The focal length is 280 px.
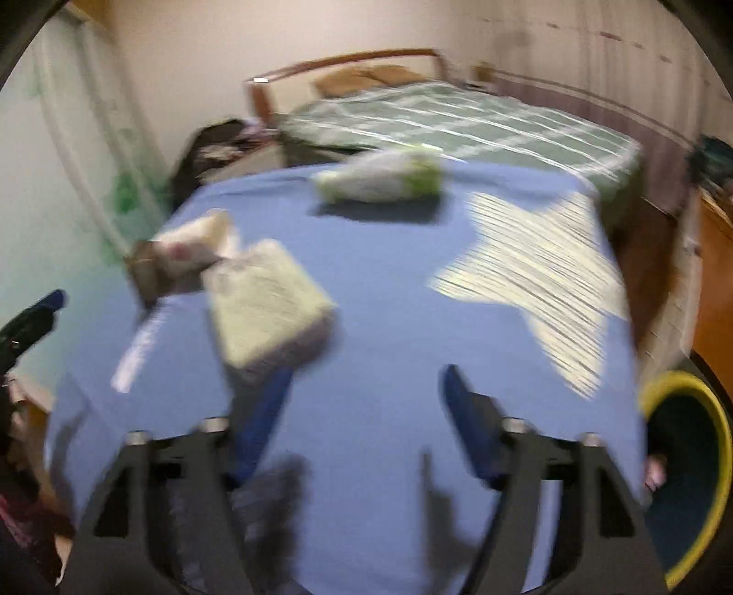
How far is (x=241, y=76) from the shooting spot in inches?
60.38

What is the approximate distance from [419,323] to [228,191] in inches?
16.31

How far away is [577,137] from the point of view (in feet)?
3.016

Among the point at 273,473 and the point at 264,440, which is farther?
the point at 273,473

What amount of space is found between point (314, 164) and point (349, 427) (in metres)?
1.491

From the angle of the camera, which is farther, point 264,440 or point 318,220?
point 318,220

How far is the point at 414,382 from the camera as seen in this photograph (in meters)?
0.169

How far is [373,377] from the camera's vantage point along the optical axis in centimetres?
17.8

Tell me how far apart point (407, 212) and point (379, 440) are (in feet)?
0.767

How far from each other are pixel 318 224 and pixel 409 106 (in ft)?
5.677

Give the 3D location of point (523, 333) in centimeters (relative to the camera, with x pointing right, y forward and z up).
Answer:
(11.2, 17.5, -2.4)

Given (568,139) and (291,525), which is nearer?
(291,525)

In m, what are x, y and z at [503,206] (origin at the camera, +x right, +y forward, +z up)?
(0.152, 0.269, 0.102)

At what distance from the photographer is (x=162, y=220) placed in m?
1.360

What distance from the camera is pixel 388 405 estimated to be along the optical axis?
0.163 meters

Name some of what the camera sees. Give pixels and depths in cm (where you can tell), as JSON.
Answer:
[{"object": "yellow-rimmed bin", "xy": [719, 440]}, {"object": "box", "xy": [270, 307], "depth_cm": 19.3}]

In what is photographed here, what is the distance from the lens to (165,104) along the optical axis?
135.6cm

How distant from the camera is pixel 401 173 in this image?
0.877 ft
